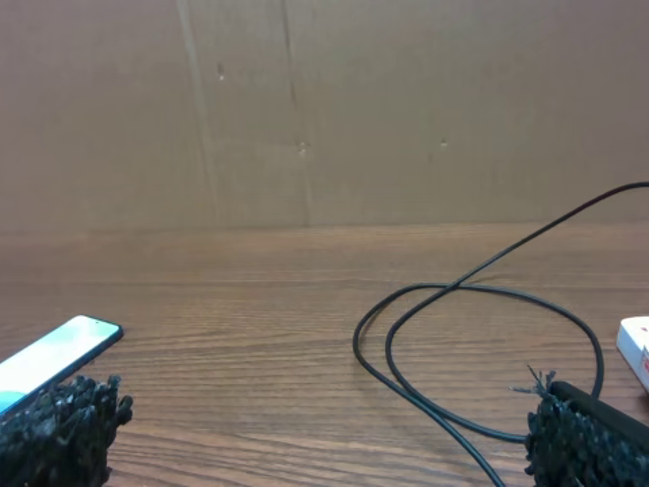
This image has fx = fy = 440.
Operator: Looking at this photo, would you say the spot at pixel (214,176) is nearer to the camera than the spot at pixel (572,236)? Yes or no?
Robot: No
Operator: Need the farther of the spot at pixel (436,187) and the spot at pixel (492,39) from the camera. Reply in plain English.
Robot: The spot at pixel (436,187) is further.
Operator: Length of the straight line joining the spot at pixel (50,217) and the spot at pixel (214,176)? Reply in plain English.
Robot: roughly 31.1 centimetres
Operator: Is the spot at pixel (50,217) further back in the scene than the spot at pixel (445,225)? Yes or no?
Robot: Yes
Operator: From this vantage point, how far off is the spot at pixel (252,175)? Reply in plain English.
Robot: Roughly 63.9 centimetres.
